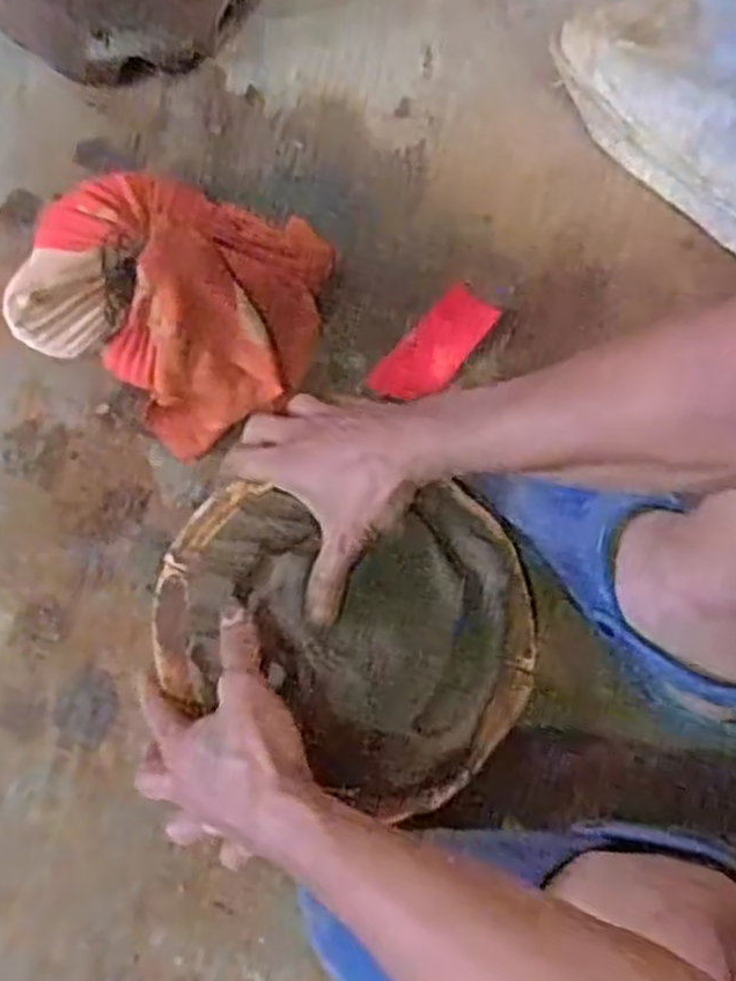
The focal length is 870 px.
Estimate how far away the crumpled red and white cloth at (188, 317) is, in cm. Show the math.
Opposite edges: (43, 209), (292, 393)
True size: about 22.6 cm
Apparent size = sqrt((292 - 43)^2 + (393 - 209)^2) = 310 px
Depth = focal length * true size / apparent size = 870 * 22.6 / 310 = 63.4 cm
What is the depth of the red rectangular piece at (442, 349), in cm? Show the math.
Opposite edges: (481, 298), (387, 399)
True size: about 10.6 cm
Apparent size = sqrt((481 - 387)^2 + (399 - 298)^2) = 138 px
Depth = focal length * true size / apparent size = 870 * 10.6 / 138 = 66.8 cm
